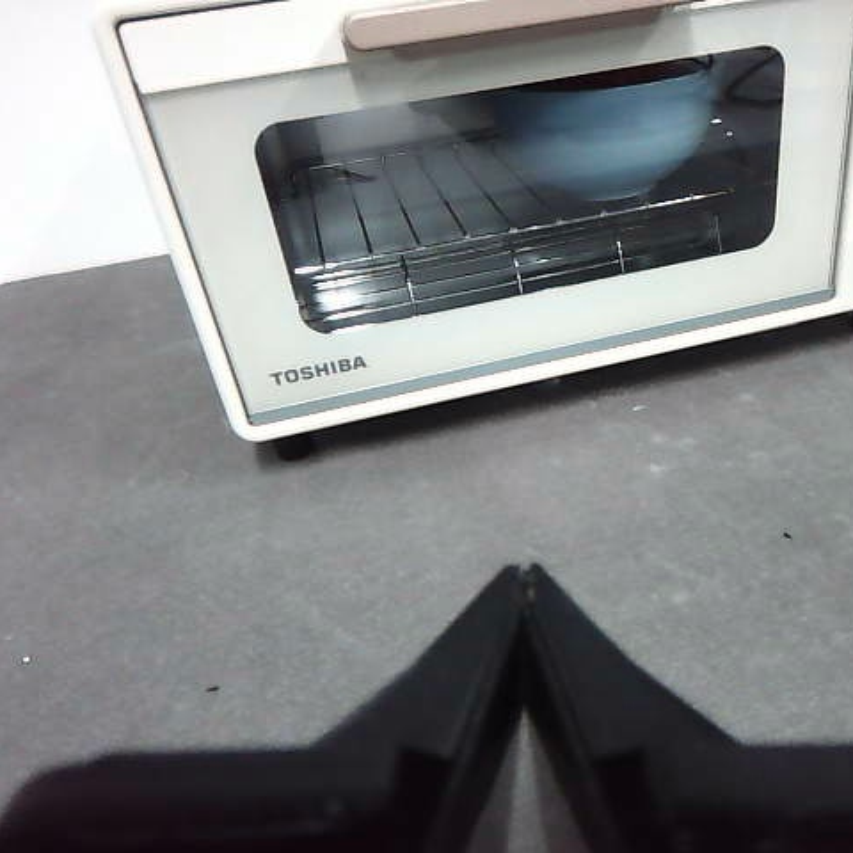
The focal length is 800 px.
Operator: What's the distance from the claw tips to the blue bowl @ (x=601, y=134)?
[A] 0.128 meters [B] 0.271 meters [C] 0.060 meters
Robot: B
